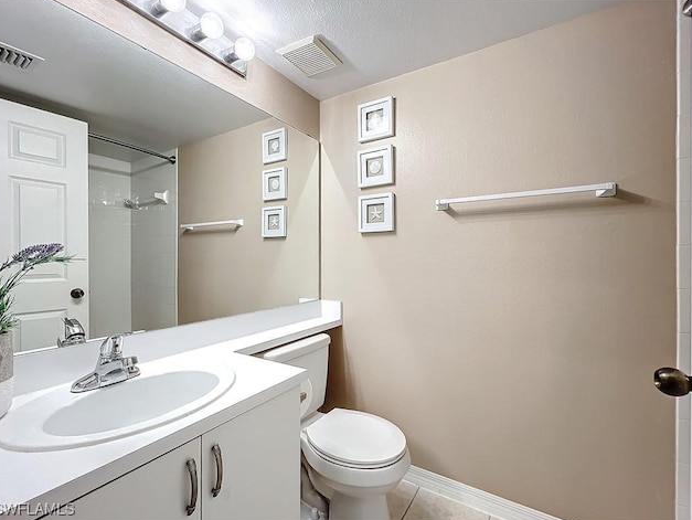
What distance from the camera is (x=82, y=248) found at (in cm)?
101

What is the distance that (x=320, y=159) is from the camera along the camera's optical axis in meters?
1.96

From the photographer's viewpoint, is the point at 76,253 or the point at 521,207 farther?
the point at 521,207

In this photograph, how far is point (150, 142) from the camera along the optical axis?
1.22 m

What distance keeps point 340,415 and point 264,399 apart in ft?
2.36

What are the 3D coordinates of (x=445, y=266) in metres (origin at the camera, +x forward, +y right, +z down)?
(1.57, 0.48, 0.03)

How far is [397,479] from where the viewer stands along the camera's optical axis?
3.92ft

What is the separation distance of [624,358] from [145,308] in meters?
1.78

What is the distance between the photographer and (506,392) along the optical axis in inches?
56.8

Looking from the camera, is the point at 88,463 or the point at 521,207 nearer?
the point at 88,463

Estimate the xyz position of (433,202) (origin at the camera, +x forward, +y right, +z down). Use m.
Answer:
(1.60, 0.43, -0.28)

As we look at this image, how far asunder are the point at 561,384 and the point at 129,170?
1847 millimetres

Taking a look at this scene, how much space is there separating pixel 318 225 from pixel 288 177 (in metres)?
0.33

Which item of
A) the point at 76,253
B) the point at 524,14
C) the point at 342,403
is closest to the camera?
the point at 76,253

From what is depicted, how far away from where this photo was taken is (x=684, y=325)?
1121 millimetres

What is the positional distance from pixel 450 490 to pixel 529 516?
0.32 m

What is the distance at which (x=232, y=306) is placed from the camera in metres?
1.48

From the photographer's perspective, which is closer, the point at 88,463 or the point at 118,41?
the point at 88,463

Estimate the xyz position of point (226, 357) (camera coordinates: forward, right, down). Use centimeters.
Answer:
(120, -44, 36)

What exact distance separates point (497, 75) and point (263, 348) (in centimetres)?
157

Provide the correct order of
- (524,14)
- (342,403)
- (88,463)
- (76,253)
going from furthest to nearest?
1. (342,403)
2. (524,14)
3. (76,253)
4. (88,463)

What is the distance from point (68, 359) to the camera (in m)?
0.97

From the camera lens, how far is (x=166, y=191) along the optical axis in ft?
4.11
